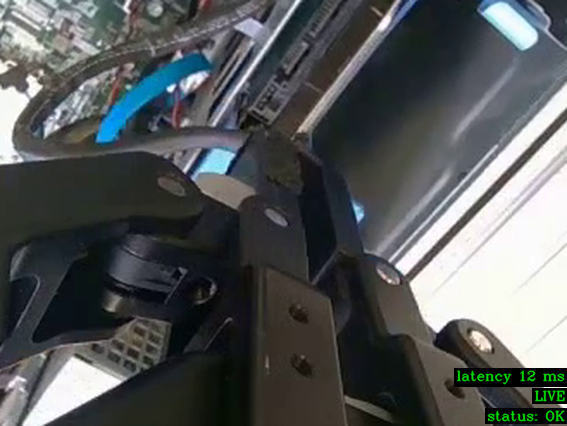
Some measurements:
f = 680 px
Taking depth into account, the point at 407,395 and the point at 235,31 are 0.183m apart.
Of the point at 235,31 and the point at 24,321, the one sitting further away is the point at 235,31.
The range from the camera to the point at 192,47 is 0.259m.
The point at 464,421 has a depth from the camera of 0.087m.
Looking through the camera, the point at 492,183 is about 0.193m away.
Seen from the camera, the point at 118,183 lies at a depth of 0.103m.
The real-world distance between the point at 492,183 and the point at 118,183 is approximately 0.123m.
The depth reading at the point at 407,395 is 0.092m.
